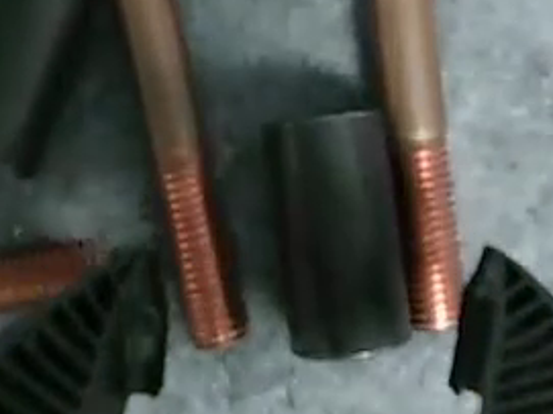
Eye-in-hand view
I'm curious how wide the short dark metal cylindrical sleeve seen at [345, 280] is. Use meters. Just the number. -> 0.016
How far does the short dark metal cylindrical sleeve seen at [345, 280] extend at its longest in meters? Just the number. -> 0.033
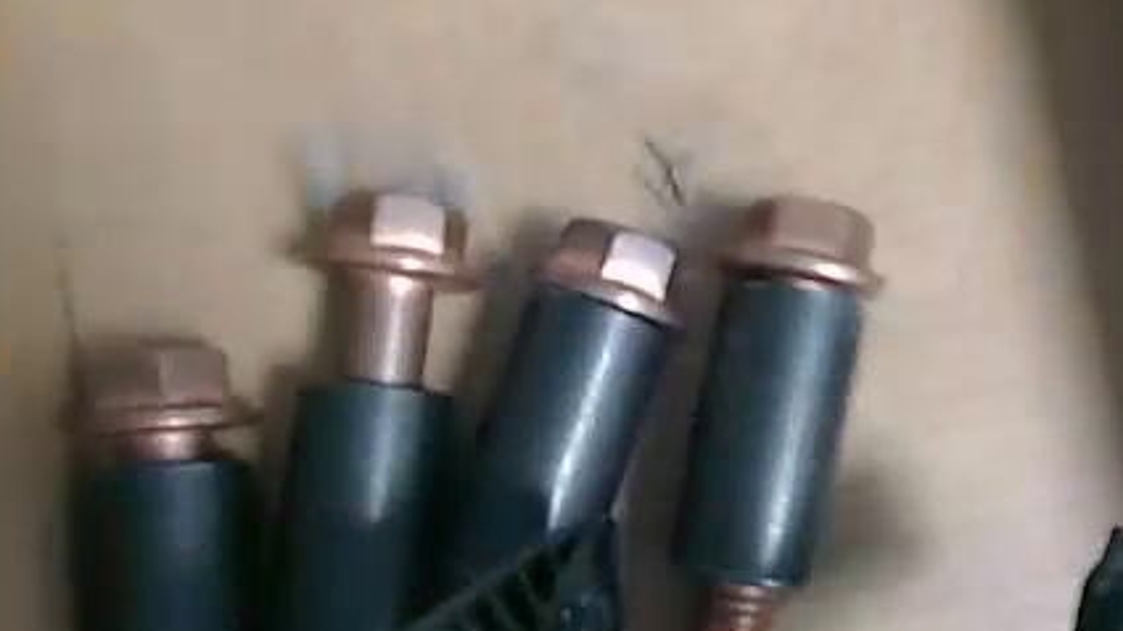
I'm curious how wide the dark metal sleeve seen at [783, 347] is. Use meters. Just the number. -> 0.018
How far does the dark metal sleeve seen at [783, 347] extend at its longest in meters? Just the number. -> 0.036
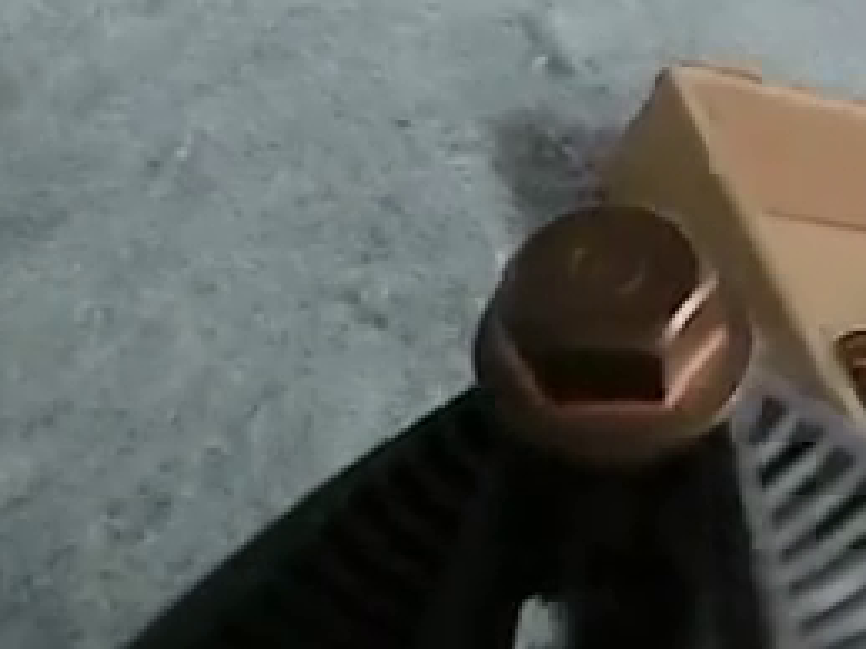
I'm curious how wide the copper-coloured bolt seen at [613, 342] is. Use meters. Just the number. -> 0.020
